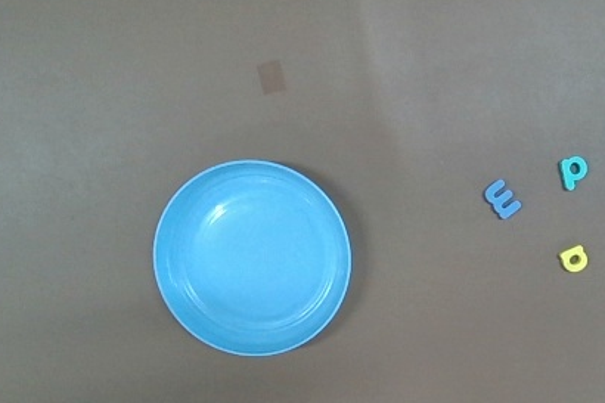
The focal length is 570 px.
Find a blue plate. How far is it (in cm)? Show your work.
Position in the image: (251, 238)
Opposite edges: (154, 258), (350, 258)
Size in pixels = 350 - 154 = 196 px
True size ≈ 19.7 cm
Distance from the camera = focal length * true size / size in pixels = 570 * 19.7 / 196 = 57.3 cm
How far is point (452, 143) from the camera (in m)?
0.577
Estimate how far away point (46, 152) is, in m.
0.583
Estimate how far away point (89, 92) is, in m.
0.574
